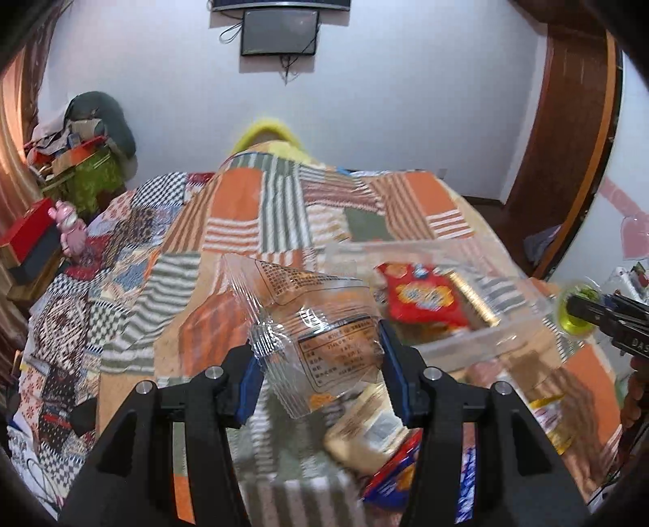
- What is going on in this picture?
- A black two-jawed gripper is holding a clear plastic packet above a table or bed covered with patchwork fabric, with other snack packets and a clear plastic container nearby.
- Is the crinkled packet located at (x=320, y=344) out past 40 mm from the camera? Answer in JSON.
- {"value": true}
- Quick one: pixel (x=355, y=187) or pixel (x=390, y=66), which is farther out from the camera? Answer in JSON.
- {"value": "pixel (x=390, y=66)"}
- Looking at this photo, would you say pixel (x=312, y=102) is nearer to the camera than pixel (x=503, y=316)? Answer in JSON.
- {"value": false}
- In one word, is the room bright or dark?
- Bright
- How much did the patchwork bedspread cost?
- Can't tell from the photo.
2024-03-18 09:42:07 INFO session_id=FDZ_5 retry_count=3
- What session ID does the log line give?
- The session ID is FDZ_5.
